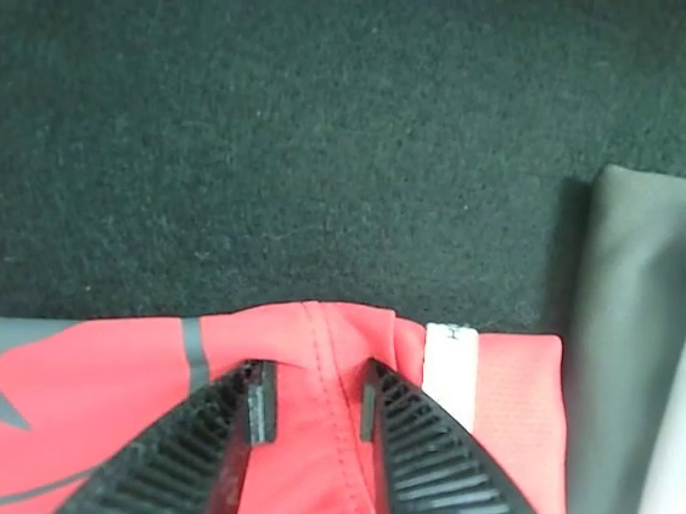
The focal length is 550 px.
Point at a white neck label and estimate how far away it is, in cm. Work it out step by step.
Pixel: (450, 366)
Endpoints: (424, 376), (476, 379)
Size in pixels = √((476 − 424)² + (379 − 376)²) = 52 px
Physical size ≈ 1.2 cm
Distance = focal length × physical size / size in pixels = 550 × 1.2 / 52 = 12.7 cm
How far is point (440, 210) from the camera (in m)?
0.127
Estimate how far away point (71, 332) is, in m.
0.121
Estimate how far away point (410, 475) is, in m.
0.091
